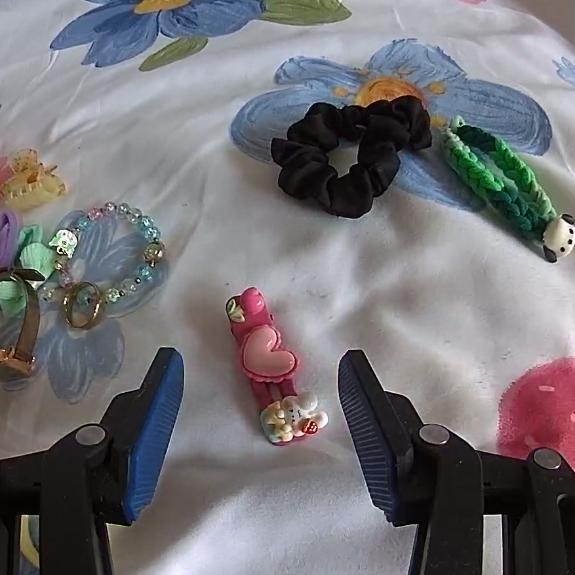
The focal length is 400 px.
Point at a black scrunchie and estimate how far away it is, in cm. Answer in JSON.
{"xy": [396, 124], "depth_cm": 16.4}
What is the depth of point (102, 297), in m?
0.181
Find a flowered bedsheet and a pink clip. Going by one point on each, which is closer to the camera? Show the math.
Flowered bedsheet: pixel (134, 3), depth ≈ 39.5 cm
Pink clip: pixel (290, 415), depth ≈ 12.5 cm
Comparison: 12.5 < 39.5
Closer: pink clip
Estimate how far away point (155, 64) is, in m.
0.298
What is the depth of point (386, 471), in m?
0.071
